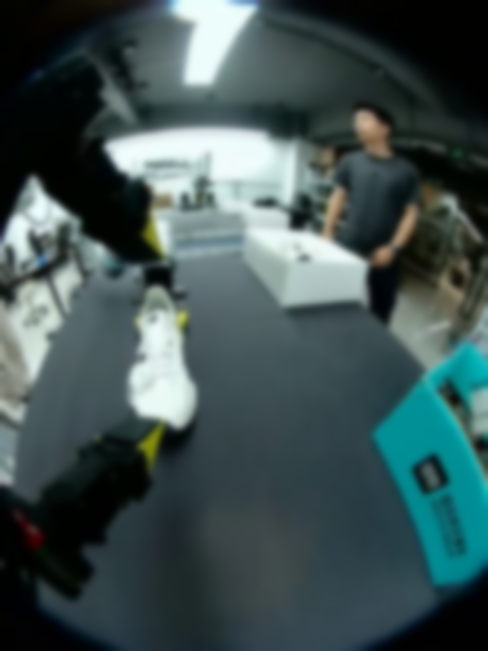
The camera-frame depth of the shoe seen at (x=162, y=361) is 30.6 cm.
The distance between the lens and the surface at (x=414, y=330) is 191.5 cm.
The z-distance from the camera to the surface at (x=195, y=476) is 25.1 cm.
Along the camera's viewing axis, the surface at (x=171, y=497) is 22.3 cm out.
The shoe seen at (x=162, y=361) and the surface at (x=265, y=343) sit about 23.8 cm from each other.
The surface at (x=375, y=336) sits 50.0 cm from the camera.
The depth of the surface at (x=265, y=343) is 46.6 cm.
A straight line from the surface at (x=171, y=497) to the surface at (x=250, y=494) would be 10.8 cm long.
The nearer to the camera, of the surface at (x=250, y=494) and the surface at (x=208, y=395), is the surface at (x=250, y=494).
